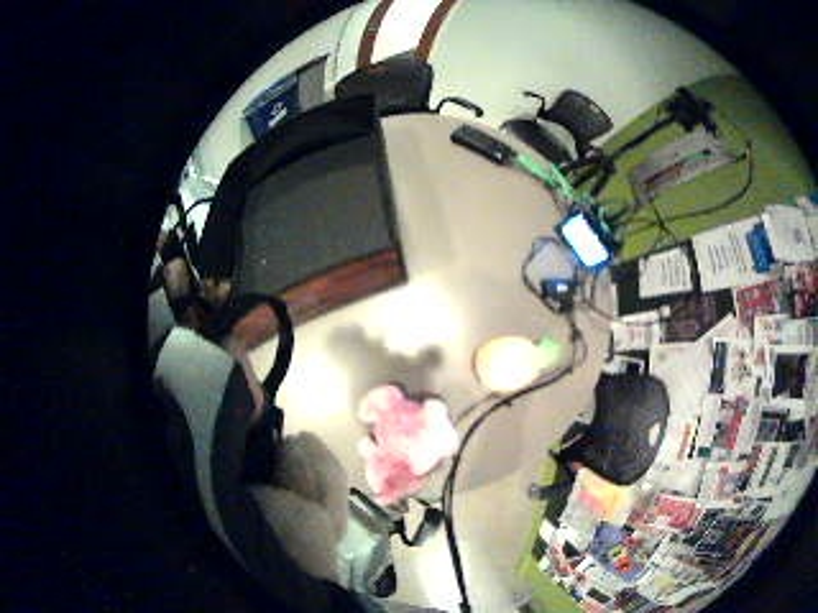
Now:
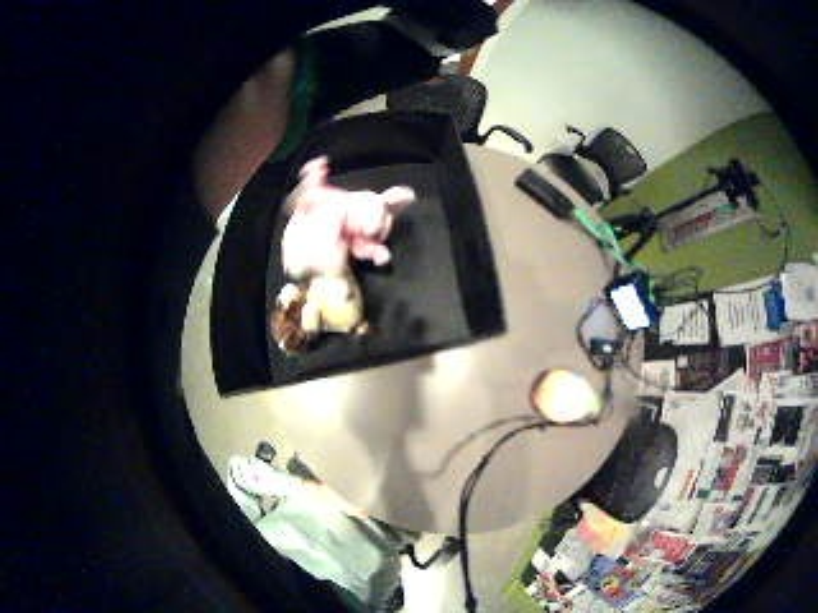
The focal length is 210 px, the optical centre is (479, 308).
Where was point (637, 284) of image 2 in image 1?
[586, 214]
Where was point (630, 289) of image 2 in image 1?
[579, 221]
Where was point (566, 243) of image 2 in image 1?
[510, 190]
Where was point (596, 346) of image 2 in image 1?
[549, 286]
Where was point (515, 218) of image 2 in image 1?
[453, 173]
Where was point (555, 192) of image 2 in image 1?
[494, 142]
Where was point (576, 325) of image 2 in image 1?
[520, 266]
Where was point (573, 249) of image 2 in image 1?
[519, 194]
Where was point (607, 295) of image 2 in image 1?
[558, 233]
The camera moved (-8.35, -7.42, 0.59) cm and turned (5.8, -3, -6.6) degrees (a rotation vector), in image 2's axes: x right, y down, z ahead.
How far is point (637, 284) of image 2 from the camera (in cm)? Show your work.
In image 1: (586, 214)
Lens distortion: too large to triangulate
Depth by eye ~ 36.1 cm
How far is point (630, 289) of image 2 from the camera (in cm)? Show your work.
In image 1: (579, 221)
Lens distortion: too large to triangulate
Depth by eye ~ 37.5 cm
